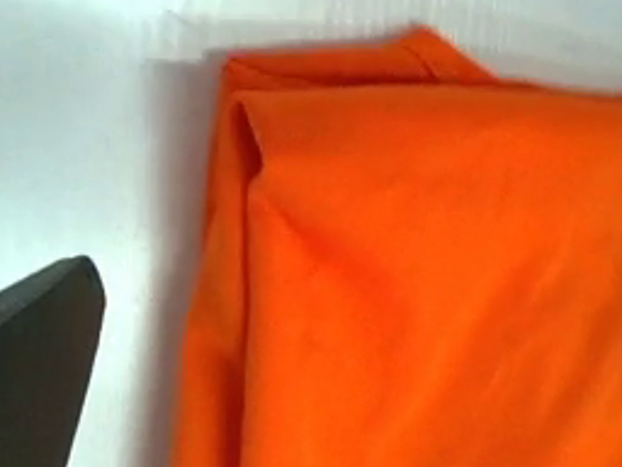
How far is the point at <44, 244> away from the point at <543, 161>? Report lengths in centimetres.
14.6 cm

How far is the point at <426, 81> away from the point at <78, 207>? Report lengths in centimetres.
10.7 cm

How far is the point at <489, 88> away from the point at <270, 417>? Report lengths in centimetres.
12.4 cm

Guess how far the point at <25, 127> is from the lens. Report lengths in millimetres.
238 mm

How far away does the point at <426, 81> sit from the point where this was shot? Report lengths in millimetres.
284 mm

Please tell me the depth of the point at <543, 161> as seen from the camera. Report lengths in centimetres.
28.7 cm

